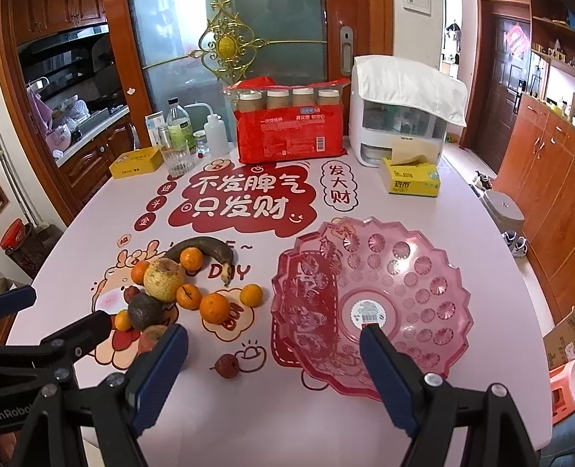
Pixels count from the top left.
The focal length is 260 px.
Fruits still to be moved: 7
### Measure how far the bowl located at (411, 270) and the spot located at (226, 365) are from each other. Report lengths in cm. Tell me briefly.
Around 30.7 cm.

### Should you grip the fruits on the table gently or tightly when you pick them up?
Gently

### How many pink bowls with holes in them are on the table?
Just one

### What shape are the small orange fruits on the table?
Round, like balls

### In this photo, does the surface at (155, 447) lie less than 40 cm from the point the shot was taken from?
Yes

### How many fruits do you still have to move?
I still have 7 fruits to move.

